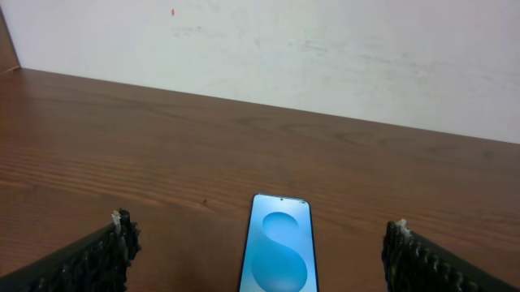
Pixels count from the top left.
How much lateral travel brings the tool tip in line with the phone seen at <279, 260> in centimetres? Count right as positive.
+1.8
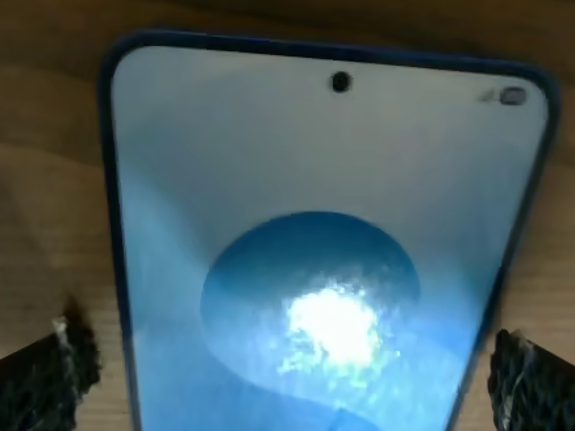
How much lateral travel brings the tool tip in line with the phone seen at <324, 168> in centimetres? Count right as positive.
+0.6
